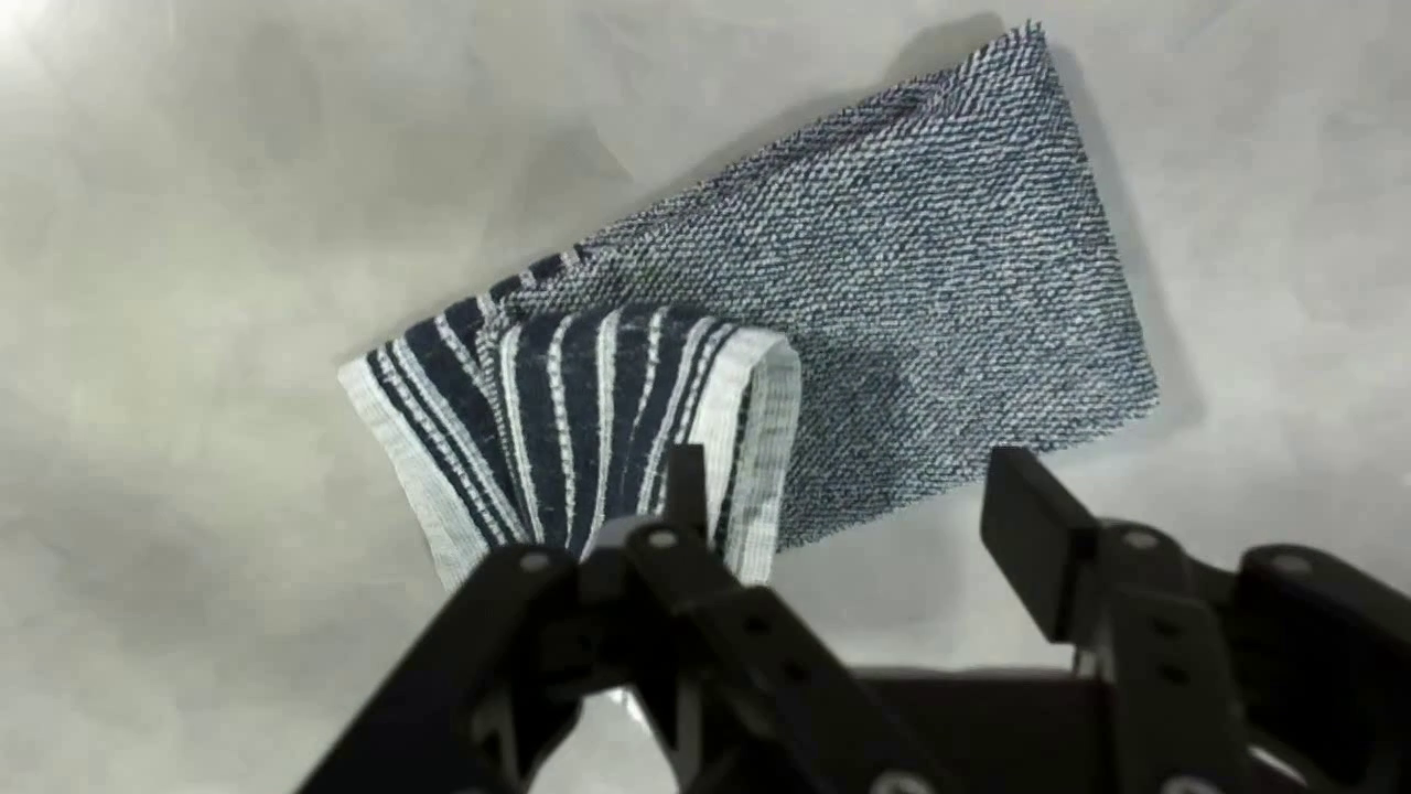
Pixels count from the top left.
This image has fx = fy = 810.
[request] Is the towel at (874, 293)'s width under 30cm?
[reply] Yes.
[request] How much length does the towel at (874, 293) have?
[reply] About 32cm.
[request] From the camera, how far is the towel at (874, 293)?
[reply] About 34cm.
